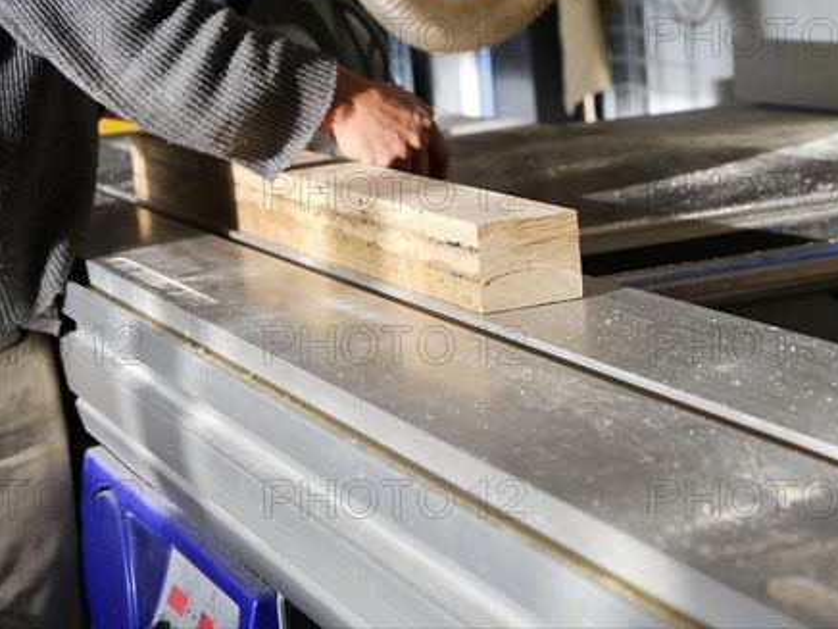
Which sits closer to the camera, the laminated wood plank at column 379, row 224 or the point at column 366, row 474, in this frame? point at column 366, row 474
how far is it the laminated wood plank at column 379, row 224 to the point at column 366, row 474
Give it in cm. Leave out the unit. 38.8
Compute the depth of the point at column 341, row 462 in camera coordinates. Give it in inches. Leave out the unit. 70.1
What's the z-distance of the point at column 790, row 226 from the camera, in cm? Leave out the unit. 237.2
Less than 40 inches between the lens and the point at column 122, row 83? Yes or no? No.
